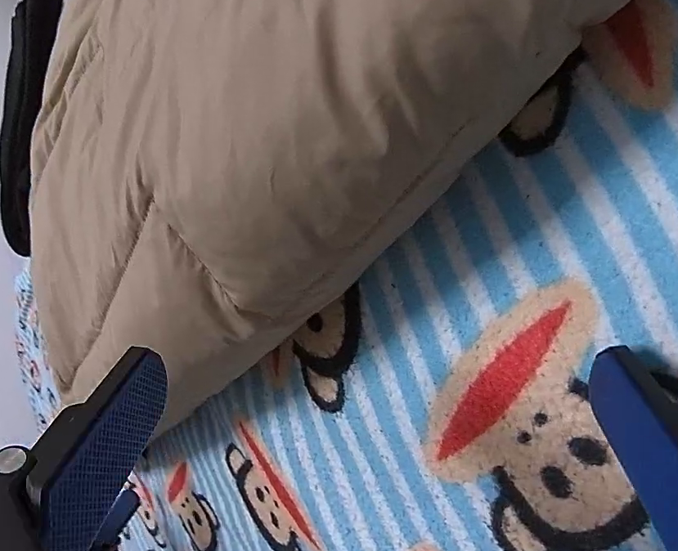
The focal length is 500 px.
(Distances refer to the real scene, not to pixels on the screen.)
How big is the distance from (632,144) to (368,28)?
70mm

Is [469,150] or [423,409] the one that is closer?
[469,150]

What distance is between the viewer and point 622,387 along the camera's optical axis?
91 millimetres

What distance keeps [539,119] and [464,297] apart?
5.6cm

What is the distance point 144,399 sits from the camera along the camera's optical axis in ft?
0.343

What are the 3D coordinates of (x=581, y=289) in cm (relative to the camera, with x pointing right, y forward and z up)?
(6.1, 11.8, -0.5)

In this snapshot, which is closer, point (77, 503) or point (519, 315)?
point (77, 503)

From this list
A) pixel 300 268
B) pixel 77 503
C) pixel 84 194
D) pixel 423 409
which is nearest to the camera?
pixel 77 503

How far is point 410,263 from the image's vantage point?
0.159 metres

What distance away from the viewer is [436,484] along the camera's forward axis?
0.514 ft

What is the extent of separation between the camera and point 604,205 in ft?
0.362

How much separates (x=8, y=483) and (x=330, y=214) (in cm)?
8.5

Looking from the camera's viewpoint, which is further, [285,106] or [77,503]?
[285,106]

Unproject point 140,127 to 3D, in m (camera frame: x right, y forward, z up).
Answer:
(-0.063, 0.145, 0.044)

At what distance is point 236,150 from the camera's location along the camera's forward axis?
0.362 ft

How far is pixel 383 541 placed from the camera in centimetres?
17.7

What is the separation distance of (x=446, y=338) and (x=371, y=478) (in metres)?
0.068

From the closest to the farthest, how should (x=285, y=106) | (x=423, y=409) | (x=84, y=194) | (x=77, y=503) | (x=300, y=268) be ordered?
(x=77, y=503) < (x=285, y=106) < (x=300, y=268) < (x=423, y=409) < (x=84, y=194)

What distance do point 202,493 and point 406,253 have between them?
0.777 ft

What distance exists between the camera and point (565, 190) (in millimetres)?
118

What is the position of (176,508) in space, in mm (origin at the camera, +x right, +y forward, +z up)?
(-125, 342, -180)

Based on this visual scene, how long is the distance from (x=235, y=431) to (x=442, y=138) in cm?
20.1

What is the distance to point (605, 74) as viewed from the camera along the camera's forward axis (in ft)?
0.346
